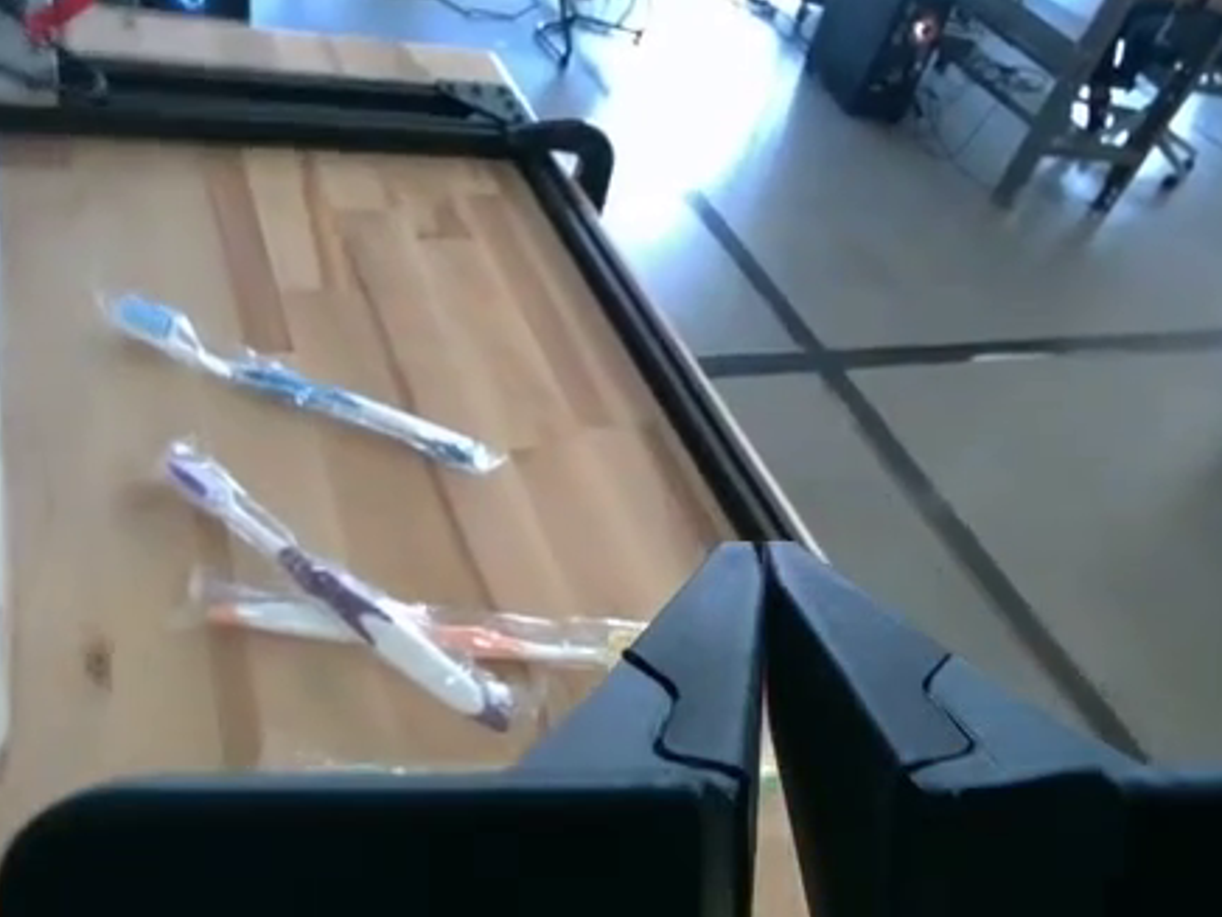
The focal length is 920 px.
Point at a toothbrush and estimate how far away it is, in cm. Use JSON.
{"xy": [147, 318], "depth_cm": 43.3}
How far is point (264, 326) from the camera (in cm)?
47.1
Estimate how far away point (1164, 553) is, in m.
2.017
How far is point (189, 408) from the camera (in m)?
0.415
